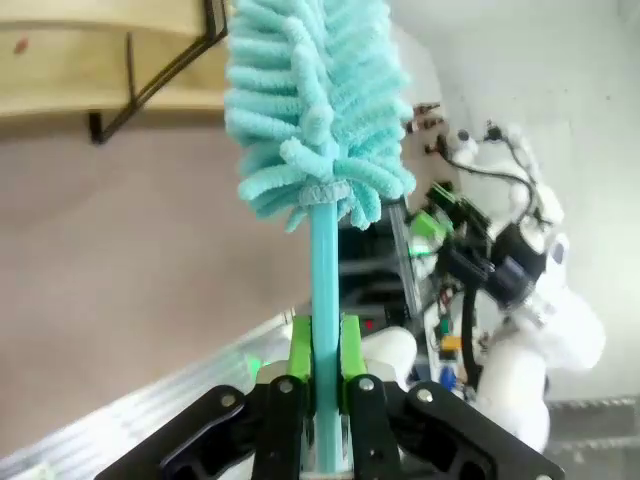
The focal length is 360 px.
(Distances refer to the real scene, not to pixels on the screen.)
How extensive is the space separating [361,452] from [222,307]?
68.4 cm

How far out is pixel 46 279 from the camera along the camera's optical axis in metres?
0.445

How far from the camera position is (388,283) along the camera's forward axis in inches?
85.77

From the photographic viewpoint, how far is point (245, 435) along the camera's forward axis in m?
0.096

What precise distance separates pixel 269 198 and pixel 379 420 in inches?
3.12

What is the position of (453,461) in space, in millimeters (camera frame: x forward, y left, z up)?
(83, -37, -59)

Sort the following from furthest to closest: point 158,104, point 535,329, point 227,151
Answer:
1. point 227,151
2. point 158,104
3. point 535,329

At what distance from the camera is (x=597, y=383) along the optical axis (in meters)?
2.703

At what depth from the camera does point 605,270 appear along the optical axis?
2521mm

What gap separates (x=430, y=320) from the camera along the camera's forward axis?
1.926 meters

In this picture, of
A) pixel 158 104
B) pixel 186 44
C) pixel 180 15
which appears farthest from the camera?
pixel 186 44

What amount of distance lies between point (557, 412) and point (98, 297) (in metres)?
3.979

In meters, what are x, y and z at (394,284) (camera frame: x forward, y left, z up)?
(2.160, -0.448, -0.236)

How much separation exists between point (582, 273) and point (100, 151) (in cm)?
349.4

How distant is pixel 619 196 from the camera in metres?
2.315

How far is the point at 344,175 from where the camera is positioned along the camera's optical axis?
0.117m

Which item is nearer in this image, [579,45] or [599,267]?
[579,45]

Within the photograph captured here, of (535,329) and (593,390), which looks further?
(593,390)

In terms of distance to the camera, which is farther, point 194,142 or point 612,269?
point 612,269

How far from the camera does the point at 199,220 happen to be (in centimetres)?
69.8

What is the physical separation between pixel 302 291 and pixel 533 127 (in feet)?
9.122

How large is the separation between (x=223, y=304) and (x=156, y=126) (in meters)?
0.383

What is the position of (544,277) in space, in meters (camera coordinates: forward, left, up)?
(0.399, -0.284, -0.041)
